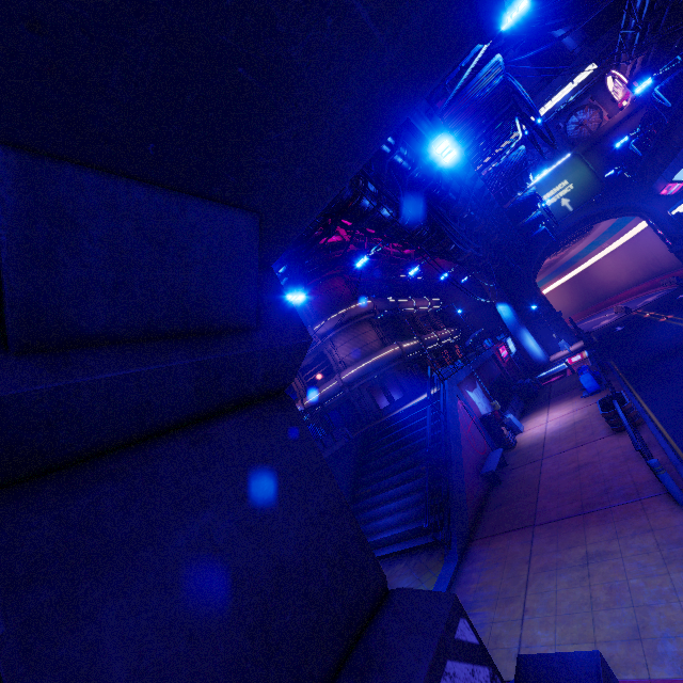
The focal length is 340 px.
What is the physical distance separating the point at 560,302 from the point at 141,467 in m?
80.5

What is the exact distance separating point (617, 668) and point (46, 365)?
8.55m

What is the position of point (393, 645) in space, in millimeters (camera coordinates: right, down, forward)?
(371, 2174, 2445)

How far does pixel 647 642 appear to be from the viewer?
5500mm

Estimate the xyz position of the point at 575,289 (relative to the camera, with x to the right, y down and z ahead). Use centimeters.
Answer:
(4388, -970, 6397)

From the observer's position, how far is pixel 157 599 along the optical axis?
176 cm

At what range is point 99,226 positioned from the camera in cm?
189

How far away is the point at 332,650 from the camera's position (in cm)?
223

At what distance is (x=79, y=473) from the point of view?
1821mm

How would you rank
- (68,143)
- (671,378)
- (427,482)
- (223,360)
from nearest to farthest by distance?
1. (68,143)
2. (223,360)
3. (427,482)
4. (671,378)

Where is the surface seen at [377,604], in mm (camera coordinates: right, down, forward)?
(281, 2070, 2688)

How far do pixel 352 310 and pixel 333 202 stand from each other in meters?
19.7

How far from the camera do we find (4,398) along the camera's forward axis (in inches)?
62.0

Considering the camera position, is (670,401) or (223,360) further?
(670,401)

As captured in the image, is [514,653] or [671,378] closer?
[514,653]

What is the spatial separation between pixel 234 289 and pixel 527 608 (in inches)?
364

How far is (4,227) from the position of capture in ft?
5.18

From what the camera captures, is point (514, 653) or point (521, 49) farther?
point (521, 49)

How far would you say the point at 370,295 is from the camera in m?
33.8

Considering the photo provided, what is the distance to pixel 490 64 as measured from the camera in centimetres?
1033

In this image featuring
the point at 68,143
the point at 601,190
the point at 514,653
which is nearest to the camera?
the point at 68,143

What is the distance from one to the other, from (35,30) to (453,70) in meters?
11.6

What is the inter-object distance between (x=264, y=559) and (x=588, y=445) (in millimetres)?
15143
